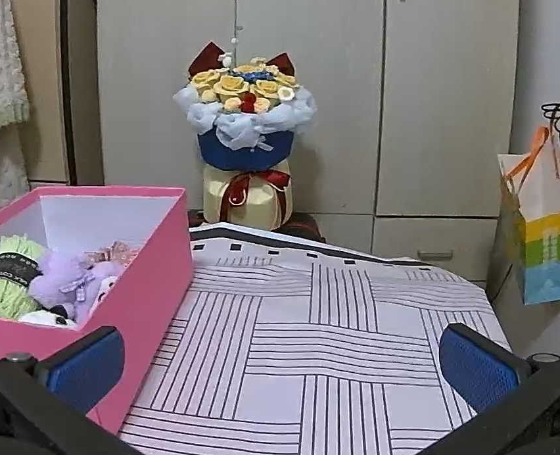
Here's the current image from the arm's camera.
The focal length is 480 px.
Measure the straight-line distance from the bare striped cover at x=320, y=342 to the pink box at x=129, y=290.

About 19.8 centimetres.

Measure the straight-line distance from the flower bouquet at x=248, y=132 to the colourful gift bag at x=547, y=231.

About 57.4 centimetres.

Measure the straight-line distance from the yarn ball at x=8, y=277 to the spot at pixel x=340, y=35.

About 95.0 centimetres.

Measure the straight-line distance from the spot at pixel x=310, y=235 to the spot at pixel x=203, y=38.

About 53.7 centimetres.

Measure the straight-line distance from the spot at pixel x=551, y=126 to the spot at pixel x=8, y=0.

About 136.4 centimetres.

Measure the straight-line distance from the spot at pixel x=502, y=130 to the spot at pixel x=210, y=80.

About 75.1 centimetres.

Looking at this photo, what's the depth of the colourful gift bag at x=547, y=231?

About 76.3 centimetres.

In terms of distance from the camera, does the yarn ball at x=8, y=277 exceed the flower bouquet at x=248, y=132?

Nope.

